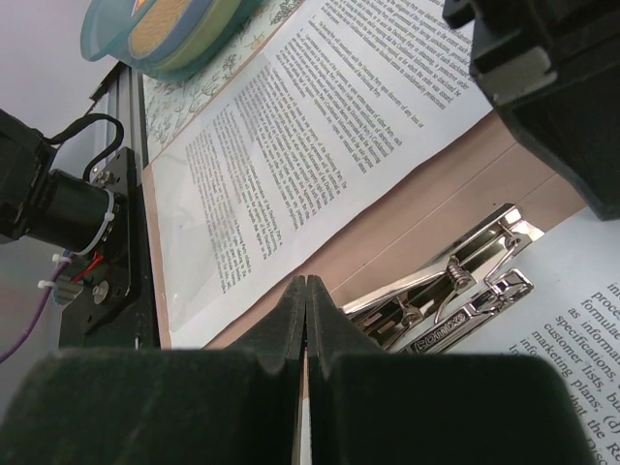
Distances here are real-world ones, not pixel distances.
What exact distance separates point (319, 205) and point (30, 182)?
0.23m

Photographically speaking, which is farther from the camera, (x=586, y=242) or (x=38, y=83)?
(x=38, y=83)

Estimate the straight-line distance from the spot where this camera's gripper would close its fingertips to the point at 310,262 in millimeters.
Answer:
48

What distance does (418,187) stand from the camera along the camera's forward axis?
17.5cm

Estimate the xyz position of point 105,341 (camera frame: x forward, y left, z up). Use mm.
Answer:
(293, 160, -81)

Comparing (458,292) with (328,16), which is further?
(328,16)

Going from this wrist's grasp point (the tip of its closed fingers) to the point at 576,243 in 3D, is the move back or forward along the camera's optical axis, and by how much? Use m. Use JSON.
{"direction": "back", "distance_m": 0.020}

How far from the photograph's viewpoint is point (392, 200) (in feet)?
0.59

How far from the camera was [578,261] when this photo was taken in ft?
0.42

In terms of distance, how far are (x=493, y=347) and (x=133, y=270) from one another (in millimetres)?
265

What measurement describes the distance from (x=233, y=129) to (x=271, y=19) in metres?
0.11

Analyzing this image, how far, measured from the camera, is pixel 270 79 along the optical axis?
0.29 metres

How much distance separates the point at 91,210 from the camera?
0.32m

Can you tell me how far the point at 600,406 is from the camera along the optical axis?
0.11m

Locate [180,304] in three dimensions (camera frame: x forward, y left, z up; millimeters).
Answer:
(250, 85, -45)

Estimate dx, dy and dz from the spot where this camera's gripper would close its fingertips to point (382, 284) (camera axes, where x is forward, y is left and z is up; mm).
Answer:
(18, -33, -2)

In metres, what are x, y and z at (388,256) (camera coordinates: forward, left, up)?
(0.171, -0.035, -0.009)

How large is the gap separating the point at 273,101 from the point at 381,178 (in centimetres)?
12.7

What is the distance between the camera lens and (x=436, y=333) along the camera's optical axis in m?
0.14

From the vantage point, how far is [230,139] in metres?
0.29

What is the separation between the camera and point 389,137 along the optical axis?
197mm

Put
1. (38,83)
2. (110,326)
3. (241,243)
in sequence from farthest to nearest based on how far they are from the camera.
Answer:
1. (38,83)
2. (110,326)
3. (241,243)

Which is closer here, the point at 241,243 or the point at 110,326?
the point at 241,243

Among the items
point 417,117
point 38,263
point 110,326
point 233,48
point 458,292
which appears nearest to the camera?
point 458,292

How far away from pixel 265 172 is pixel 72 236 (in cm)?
18.9

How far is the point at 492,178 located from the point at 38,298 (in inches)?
17.77

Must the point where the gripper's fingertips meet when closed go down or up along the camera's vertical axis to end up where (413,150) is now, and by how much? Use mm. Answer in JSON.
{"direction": "up", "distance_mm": 61}
